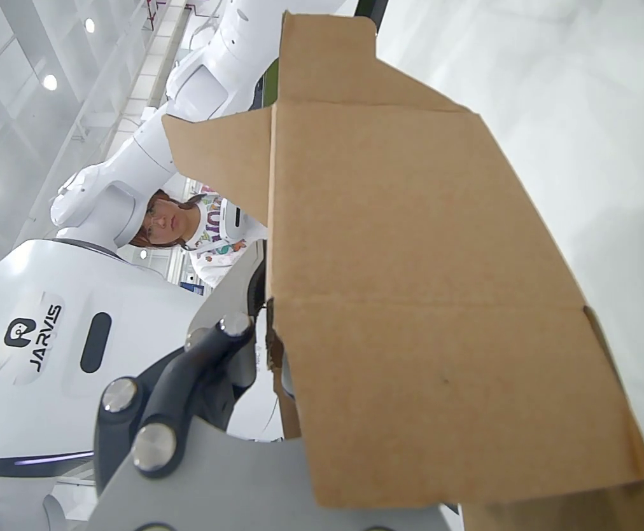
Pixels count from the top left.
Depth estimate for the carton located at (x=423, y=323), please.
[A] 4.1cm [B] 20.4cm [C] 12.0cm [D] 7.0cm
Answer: D
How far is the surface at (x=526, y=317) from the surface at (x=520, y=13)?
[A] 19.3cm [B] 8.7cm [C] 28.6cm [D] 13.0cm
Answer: C
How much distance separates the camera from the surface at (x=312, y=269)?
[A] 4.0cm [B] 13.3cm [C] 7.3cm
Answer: C
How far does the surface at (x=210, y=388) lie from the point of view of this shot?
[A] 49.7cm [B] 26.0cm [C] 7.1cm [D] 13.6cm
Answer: C
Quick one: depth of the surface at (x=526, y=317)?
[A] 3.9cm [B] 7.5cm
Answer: B
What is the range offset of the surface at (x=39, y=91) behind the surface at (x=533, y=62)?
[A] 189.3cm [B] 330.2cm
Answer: B
